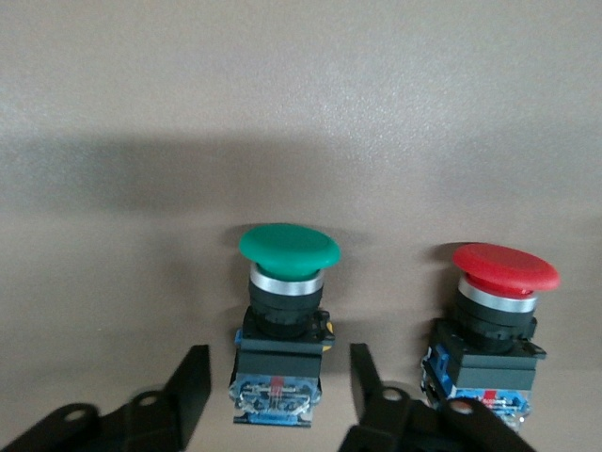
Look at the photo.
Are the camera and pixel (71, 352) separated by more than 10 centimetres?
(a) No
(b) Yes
b

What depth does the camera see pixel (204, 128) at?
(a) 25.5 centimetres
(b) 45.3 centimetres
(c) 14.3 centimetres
c

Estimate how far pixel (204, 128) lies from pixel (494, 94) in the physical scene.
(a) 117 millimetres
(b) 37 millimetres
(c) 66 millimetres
a

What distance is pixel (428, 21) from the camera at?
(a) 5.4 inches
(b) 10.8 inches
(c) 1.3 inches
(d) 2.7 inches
a

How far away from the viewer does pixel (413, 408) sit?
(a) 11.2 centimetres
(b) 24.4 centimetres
a

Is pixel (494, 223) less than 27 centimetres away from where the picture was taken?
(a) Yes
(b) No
a

